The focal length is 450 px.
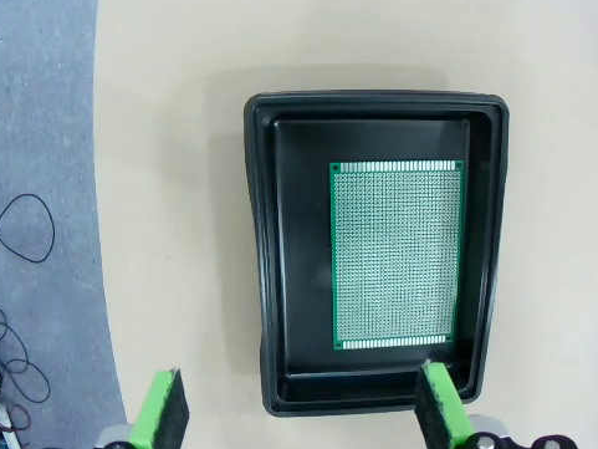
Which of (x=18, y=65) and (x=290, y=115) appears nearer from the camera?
(x=290, y=115)

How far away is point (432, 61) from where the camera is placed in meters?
0.239

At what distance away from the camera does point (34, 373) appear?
1.261 meters

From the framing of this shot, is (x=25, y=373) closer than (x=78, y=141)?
No

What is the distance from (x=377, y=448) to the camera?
303 millimetres

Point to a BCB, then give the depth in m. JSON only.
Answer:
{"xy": [395, 256], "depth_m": 0.264}

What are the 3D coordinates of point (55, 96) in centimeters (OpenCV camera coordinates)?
(-65.5, -34.9, 105.6)

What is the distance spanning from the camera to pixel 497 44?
23.6cm

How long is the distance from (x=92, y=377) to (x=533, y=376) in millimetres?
1326

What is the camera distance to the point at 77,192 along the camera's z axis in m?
1.120

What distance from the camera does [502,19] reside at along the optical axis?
0.760 ft

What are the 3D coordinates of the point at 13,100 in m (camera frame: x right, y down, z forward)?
(-0.803, -0.356, 1.053)

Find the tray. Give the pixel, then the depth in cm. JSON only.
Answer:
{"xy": [262, 245], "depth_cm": 23.1}

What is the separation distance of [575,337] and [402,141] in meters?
0.202

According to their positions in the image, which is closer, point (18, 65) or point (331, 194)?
point (331, 194)

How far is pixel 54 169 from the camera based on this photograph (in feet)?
3.621

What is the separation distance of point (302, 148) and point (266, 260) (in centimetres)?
6.5

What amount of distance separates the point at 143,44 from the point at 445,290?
0.234 metres

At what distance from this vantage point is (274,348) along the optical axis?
252 millimetres
